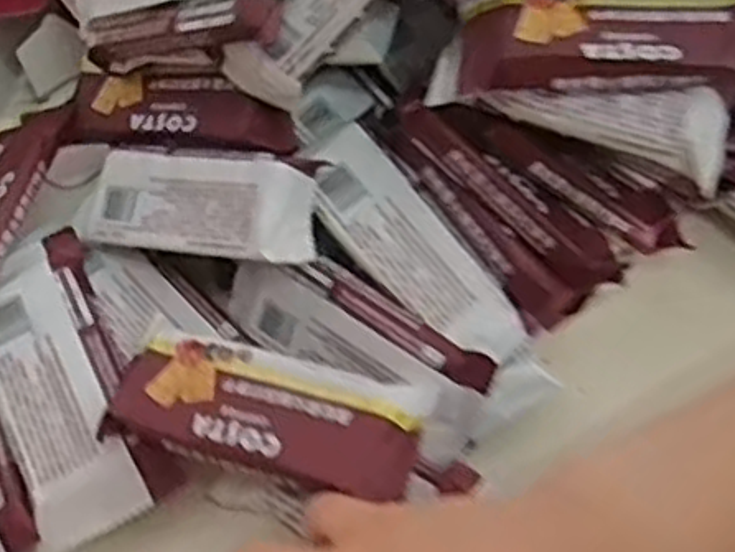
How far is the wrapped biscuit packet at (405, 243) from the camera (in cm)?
37.9
